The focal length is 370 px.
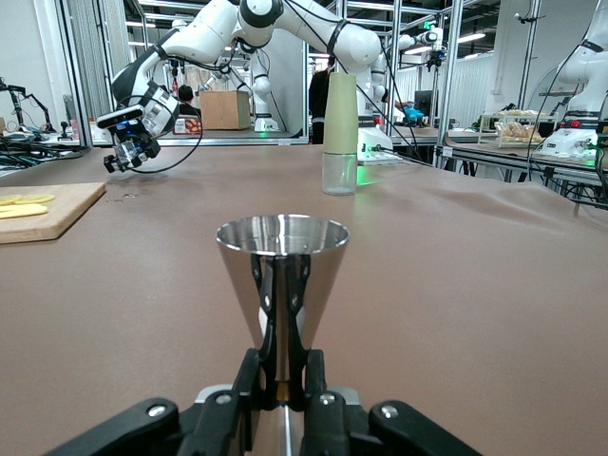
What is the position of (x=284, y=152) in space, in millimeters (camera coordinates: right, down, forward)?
(-97, -337, 1561)

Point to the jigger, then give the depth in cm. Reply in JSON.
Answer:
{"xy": [283, 270], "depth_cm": 10.7}

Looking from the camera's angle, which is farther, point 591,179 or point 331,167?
point 591,179

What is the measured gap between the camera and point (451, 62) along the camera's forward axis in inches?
76.99

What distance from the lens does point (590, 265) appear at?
41.0cm

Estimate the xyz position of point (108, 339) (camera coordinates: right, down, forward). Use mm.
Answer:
(-146, 79, 269)

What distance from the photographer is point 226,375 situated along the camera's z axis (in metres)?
0.234

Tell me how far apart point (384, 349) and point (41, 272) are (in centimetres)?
35.7

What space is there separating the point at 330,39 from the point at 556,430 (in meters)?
1.139

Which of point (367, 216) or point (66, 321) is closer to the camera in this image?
point (66, 321)

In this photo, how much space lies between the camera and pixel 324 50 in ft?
3.745

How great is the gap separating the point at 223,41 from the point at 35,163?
0.727 meters

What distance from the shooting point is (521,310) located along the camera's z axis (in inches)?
12.41

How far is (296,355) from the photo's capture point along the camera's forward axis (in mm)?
126

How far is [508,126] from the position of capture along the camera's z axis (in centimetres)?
195.1

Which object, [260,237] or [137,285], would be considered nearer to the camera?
[260,237]

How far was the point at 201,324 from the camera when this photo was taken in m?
0.291

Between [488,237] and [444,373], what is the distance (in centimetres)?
32.3
